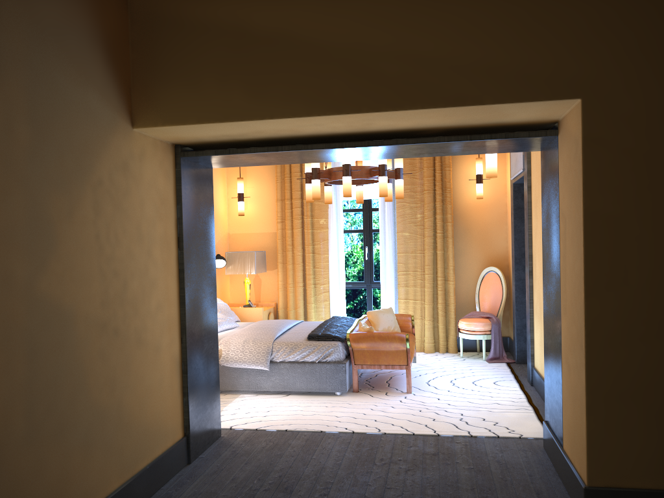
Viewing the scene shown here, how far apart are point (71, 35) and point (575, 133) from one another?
2623mm

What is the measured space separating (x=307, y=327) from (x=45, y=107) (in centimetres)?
425

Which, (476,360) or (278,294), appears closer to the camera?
(476,360)

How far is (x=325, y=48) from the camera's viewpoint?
3.16 metres

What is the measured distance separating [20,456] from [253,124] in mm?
2052

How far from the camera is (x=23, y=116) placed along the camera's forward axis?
2472 millimetres

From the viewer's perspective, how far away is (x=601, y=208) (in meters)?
2.94

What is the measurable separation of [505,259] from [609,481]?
491 cm

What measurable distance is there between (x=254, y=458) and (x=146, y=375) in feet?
3.53

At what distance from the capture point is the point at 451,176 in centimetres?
758

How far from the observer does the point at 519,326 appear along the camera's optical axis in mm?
6880

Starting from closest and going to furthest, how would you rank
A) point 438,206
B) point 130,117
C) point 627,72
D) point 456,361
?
point 627,72
point 130,117
point 456,361
point 438,206

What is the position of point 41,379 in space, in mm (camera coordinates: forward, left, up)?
(2548, 1286, -523)

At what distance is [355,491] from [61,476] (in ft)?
5.42

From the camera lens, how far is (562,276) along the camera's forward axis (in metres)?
3.46

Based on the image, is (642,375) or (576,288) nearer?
(642,375)

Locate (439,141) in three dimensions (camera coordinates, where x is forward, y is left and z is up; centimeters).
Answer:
(361, -68, 75)

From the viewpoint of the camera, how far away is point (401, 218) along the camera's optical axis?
7.73 metres

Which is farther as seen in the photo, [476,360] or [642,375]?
[476,360]

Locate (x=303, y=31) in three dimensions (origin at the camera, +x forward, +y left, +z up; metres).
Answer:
(3.18, 0.16, 1.27)

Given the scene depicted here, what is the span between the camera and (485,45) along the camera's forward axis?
9.88 feet

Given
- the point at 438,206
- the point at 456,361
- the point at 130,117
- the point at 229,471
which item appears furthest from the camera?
the point at 438,206

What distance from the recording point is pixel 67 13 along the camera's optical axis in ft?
9.14
